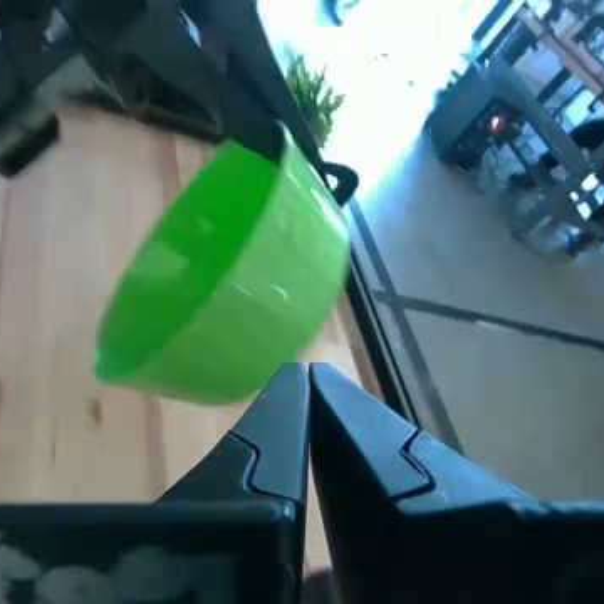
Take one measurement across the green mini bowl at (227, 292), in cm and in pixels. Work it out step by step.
Actual size ≈ 9.4 cm
Edge pixels: (154, 393), (315, 172)
Size in pixels = √((315 - 154)² + (393 - 172)²) = 273 px
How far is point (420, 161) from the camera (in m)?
3.365
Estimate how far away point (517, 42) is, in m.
3.507
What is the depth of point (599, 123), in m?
3.153
